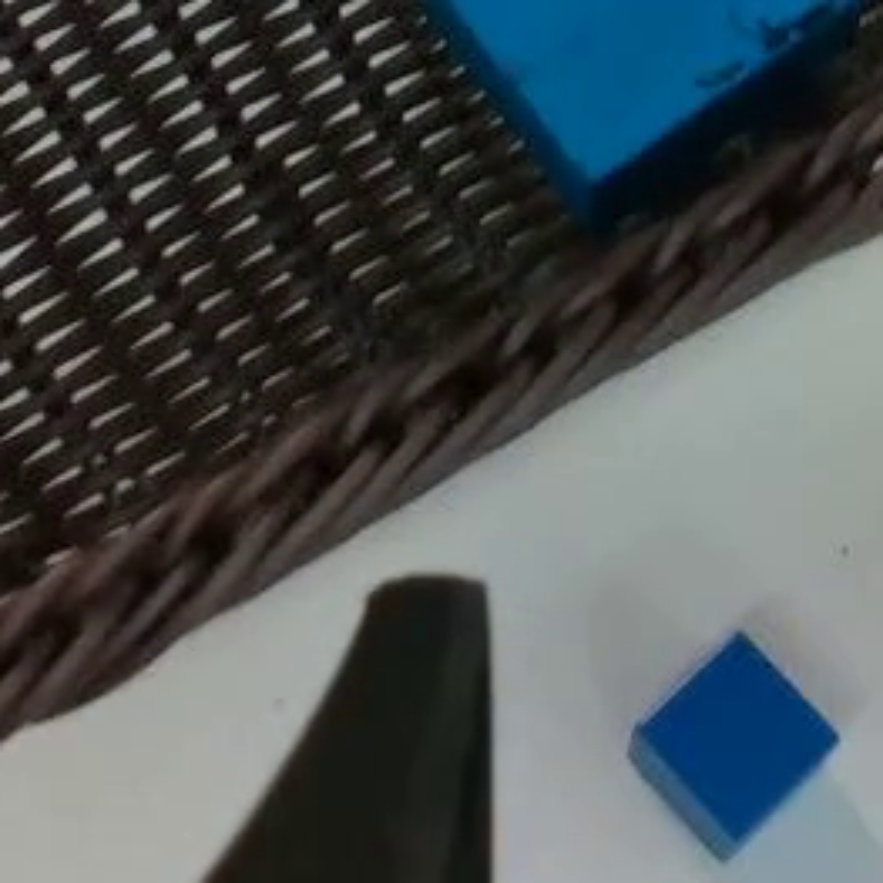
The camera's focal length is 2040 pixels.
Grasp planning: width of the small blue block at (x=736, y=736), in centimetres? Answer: 3.3
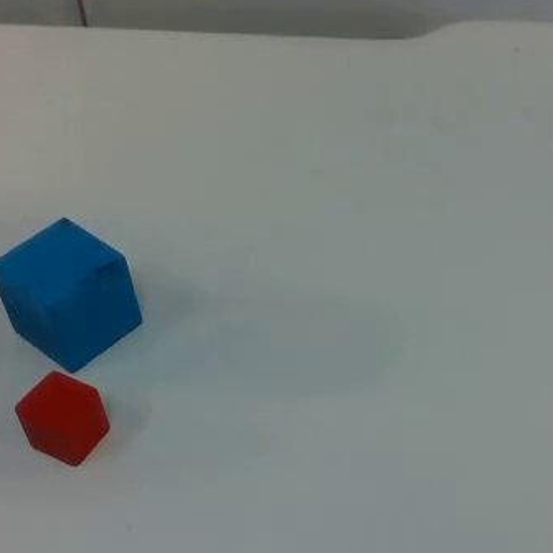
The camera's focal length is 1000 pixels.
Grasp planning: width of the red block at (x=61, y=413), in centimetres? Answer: 3.9
